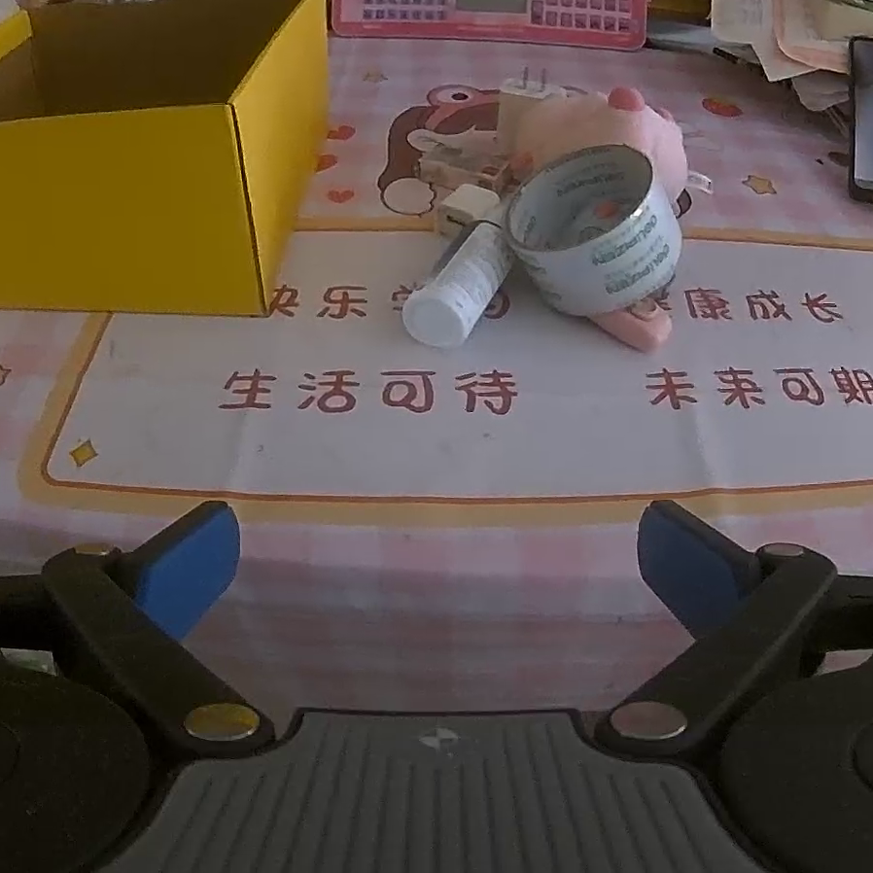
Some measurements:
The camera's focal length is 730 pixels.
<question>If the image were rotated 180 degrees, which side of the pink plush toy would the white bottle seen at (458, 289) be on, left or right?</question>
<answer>right</answer>
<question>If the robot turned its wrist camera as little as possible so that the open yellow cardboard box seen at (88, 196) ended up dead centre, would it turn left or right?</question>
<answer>left</answer>
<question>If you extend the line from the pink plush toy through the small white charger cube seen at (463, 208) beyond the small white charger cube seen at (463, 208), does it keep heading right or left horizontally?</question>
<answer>left</answer>
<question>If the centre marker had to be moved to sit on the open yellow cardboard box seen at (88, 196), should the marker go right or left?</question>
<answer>left</answer>
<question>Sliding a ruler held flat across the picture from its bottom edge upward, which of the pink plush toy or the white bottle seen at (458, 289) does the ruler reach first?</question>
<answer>the white bottle</answer>
